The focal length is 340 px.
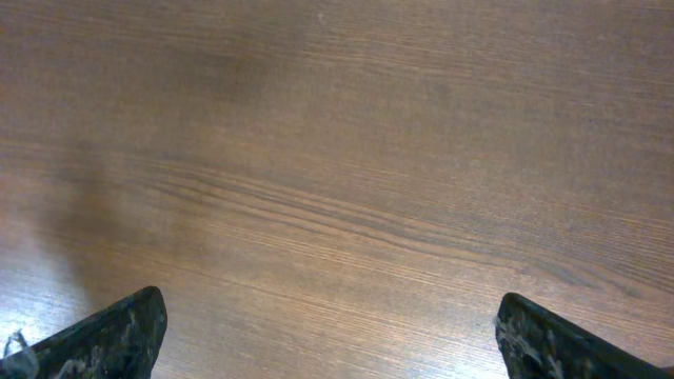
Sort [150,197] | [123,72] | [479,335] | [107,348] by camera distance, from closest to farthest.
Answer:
1. [107,348]
2. [479,335]
3. [150,197]
4. [123,72]

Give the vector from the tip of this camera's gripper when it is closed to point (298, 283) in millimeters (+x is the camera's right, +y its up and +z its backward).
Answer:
(-35, -59, -240)

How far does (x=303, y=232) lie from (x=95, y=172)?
0.25 m

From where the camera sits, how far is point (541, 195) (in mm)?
319

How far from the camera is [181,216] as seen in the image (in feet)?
1.18

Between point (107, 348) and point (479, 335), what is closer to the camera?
point (107, 348)

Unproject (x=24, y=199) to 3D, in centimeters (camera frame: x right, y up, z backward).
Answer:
(-35.0, -1.3, -38.3)

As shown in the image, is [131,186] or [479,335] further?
[131,186]

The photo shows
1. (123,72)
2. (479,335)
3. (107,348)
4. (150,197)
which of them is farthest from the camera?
(123,72)

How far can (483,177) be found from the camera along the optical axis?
327 millimetres

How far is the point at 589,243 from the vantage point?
1.012 feet

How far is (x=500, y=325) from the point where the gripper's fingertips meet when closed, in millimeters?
47

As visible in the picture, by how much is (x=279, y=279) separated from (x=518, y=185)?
9.73 inches

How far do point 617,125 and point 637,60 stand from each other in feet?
0.22

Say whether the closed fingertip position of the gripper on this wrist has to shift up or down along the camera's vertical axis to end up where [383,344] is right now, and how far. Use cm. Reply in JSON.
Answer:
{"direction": "down", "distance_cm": 11.2}

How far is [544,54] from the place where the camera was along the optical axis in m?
0.34

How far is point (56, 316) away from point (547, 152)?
0.53 metres

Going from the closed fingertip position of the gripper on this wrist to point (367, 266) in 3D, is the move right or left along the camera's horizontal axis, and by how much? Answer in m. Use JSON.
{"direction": "right", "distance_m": 0.032}

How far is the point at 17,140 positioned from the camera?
39.4 cm

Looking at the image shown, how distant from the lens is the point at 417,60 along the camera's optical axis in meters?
0.35

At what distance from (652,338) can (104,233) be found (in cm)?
53.4

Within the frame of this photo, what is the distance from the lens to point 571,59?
331mm

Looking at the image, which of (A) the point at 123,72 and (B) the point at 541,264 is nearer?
(B) the point at 541,264

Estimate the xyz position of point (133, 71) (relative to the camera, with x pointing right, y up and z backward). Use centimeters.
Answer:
(-23.0, 13.4, -38.8)

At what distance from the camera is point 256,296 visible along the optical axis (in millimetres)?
339

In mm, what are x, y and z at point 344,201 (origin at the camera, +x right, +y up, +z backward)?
(10, -14, -340)

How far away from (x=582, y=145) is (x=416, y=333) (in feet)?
0.77
